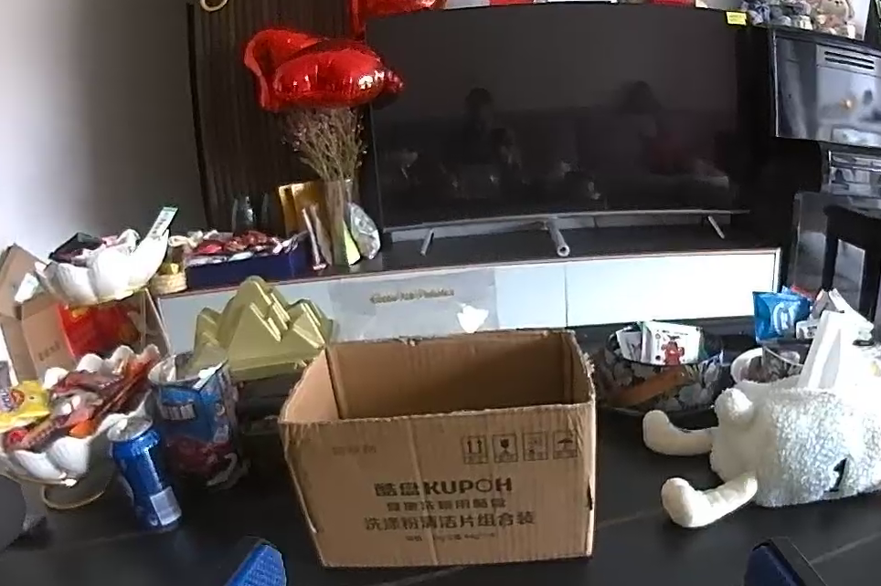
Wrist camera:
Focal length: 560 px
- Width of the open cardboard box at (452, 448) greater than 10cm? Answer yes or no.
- Yes.
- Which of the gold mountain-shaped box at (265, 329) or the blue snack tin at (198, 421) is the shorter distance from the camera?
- The blue snack tin.
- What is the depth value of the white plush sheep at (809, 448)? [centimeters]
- ~45.6cm.
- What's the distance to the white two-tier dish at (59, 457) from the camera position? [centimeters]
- ~44.6cm.
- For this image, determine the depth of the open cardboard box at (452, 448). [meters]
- ~0.397m.
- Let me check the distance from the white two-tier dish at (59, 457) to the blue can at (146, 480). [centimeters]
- ~11.8cm.
